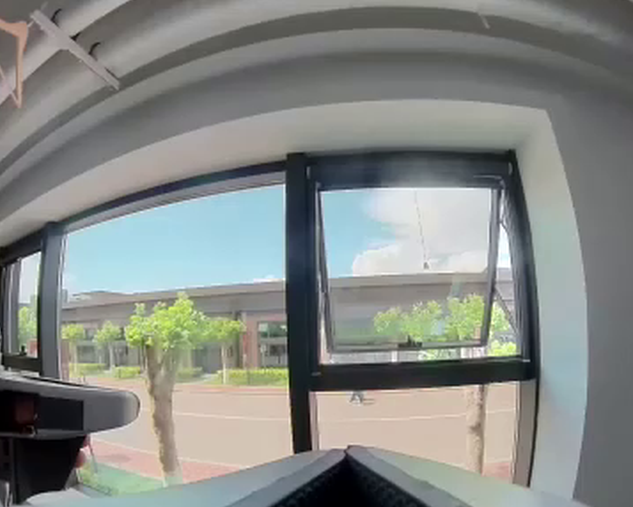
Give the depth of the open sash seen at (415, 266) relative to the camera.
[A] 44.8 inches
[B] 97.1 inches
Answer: [A]
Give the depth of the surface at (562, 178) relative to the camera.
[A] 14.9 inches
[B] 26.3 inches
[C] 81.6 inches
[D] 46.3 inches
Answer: [B]
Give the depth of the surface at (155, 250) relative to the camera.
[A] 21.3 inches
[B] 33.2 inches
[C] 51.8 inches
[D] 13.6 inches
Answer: [C]
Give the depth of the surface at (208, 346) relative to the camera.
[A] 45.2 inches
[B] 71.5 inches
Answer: [A]
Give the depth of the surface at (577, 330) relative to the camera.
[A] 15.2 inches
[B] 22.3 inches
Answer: [B]
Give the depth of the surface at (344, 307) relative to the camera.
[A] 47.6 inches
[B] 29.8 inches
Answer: [A]
